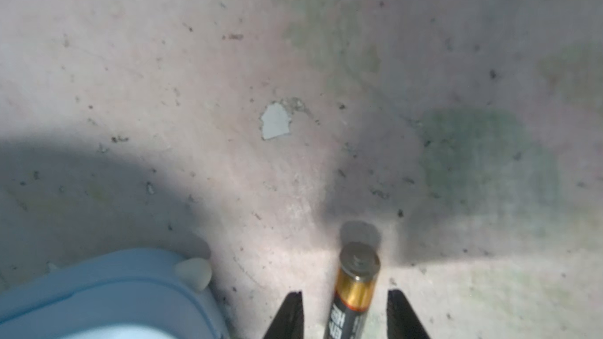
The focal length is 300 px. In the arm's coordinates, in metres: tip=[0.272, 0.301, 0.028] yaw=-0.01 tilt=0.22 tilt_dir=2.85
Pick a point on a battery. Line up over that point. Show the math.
Battery: pixel (350, 318)
Where the gripper would land: (341, 297)
Error right in the image ≈ 0.003 m
Error up in the image ≈ -0.008 m
Image right, in the arm's axes = (cos(yaw), sin(yaw)) = (cos(-0.01), sin(-0.01)) = (1.000, -0.010)
Image up, in the arm's axes = (-sin(yaw), cos(yaw)) = (0.010, 1.000)
Move = error right × image right + error up × image up = 0.003 × (1.000, -0.010) + (-0.008) × (0.010, 1.000) = (0.003, -0.008) m
Goal = tip + move = (0.272, 0.301) + (0.003, -0.008) = (0.275, 0.293) m
Distance to move = √(0.003² + (-0.008)²) = 0.009 m
Lined up already (within 0.02 m)? 0.009 < 0.02, so yes
